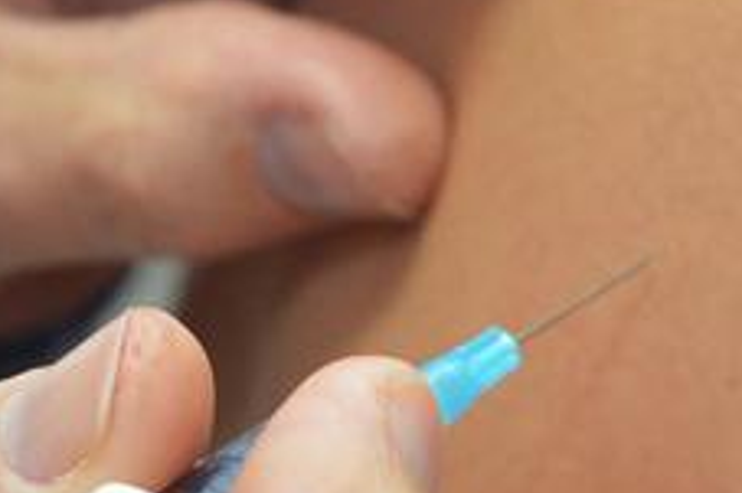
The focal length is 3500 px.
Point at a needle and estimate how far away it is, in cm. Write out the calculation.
Position in the image: (583, 302)
Endpoints: (518, 341), (652, 259)
Span in the image = √((652 - 518)² + (341 - 259)²) = 157 px
Physical span ≈ 1.2 cm
Distance from the camera = focal length × physical span / span in the image = 3500 × 1.2 / 157 = 26.8 cm
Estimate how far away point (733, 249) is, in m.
0.258
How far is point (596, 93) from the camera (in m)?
0.269
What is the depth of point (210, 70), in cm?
29.7
